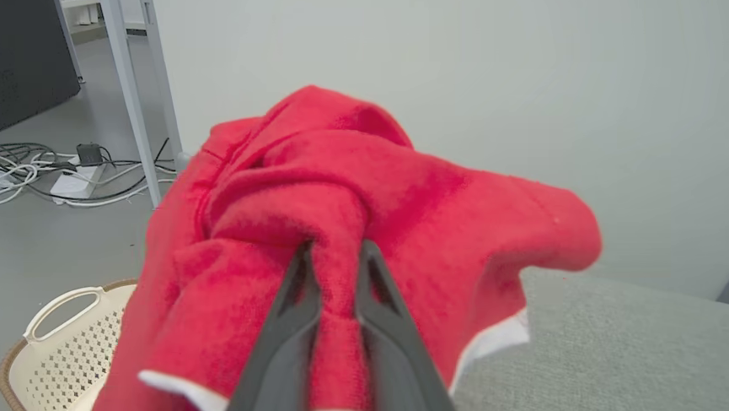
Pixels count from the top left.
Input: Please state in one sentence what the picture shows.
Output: The picture shows a gripper holding up a piece of red fabric with white edges in an indoor space.
Input: I need to know which is nearer the camera, the cream perforated basket at pixel 61,356 or the metal frame leg at pixel 120,52.
Output: The cream perforated basket, it seems.
Input: please estimate depth for the surface at 582,78
Output: Somewhere near 55.8 cm.
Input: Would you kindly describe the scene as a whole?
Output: A gripper with two dark fingers holds a bunched red cloth item with white edges above a grey textured surface, with a pale panel behind it. A cream perforated basket stands at the lower left. Farther back on the grey floor are tangled black and white cables, a white power strip and pale metal legs.
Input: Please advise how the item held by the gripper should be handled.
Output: Keep a firm hold on the bunched fabric and move it slowly so that its loose folds do not catch on anything nearby.
Input: Give the range difference of the surface at 208,89 relative to the surface at 693,370.
Output: Estimated 47.2 cm.
